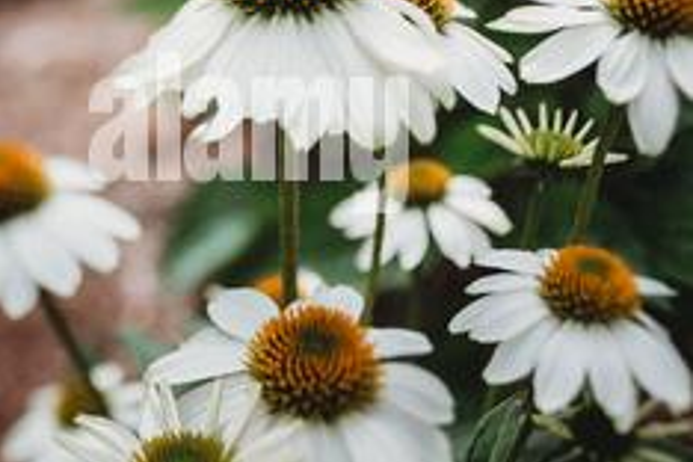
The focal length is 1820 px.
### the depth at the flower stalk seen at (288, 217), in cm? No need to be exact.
47

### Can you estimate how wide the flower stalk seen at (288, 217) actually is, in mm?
5

